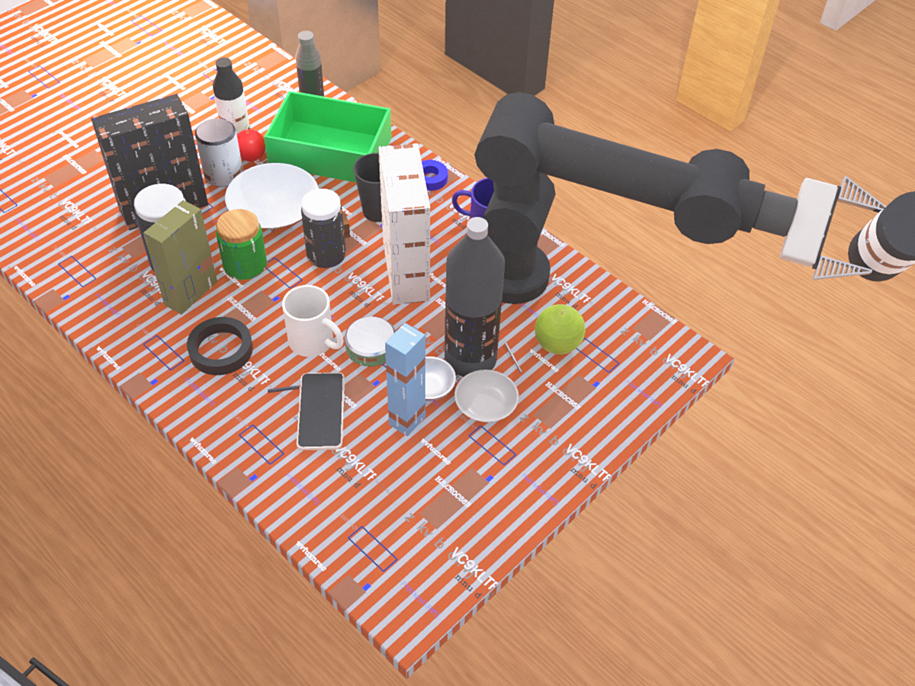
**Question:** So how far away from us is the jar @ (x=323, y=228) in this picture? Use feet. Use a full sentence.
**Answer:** The jar @ (x=323, y=228) sits 6.0 feet from the camera.

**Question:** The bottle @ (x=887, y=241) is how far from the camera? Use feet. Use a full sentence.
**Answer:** From where the picture was taken, the bottle @ (x=887, y=241) is about 4.8 feet away.

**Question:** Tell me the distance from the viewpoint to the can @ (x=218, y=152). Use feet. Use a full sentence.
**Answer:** The camera sees the can @ (x=218, y=152) at a depth of 6.4 feet.

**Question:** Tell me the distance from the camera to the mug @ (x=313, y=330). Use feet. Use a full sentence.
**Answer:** From the viewpoint of this photo, the mug @ (x=313, y=330) is 5.7 feet away.

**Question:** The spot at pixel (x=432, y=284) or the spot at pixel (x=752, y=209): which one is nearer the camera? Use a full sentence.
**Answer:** For the spot at pixel (x=432, y=284) versus the spot at pixel (x=752, y=209), closer to the camera is the spot at pixel (x=752, y=209).

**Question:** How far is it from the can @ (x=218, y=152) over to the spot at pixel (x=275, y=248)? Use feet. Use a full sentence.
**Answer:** The segment joining the can @ (x=218, y=152) and the spot at pixel (x=275, y=248) has a length of 0.7 feet.

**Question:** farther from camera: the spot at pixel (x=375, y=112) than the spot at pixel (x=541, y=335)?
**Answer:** yes

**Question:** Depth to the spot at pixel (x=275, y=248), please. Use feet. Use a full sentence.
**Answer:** In camera coordinates, the spot at pixel (x=275, y=248) has a depth of 6.4 feet.

